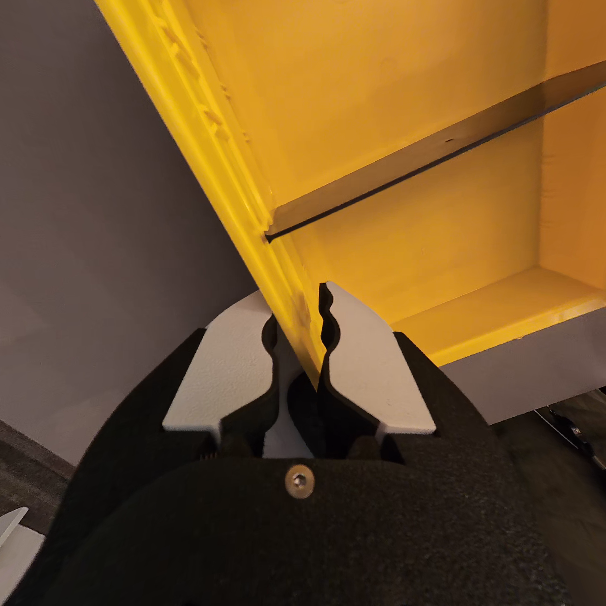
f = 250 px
distance from camera to the open yellow plastic box-shaped case near (377,98) (metres)? Leave out the unit.
0.15

Compare the depth of the point at (263,368) and the point at (507,316); which is closer to the camera?
point at (263,368)

How far away from the viewer does the point at (443,298) sit (metres)? Leave out the unit.
0.22

If I'm looking through this camera, how far away is the point at (431,399) (metres)? Leave out the unit.
0.07

how far away is the point at (8,199) from the camera in this shot
(Unit: metres) Leave out the unit.
0.16

Compute the depth of the point at (36,154) in camera coordinates. (Unit: metres) Leave out the unit.
0.15

Find the distance between the point at (324,136) and the camera. (Unit: metres) Leave out the unit.
0.16

